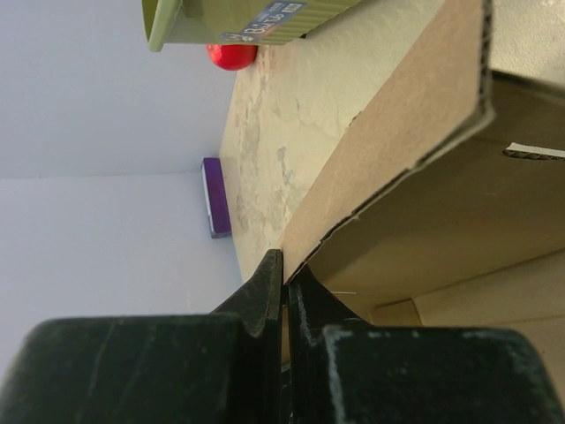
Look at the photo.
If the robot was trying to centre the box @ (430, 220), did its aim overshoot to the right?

No

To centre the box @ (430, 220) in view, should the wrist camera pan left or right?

Right

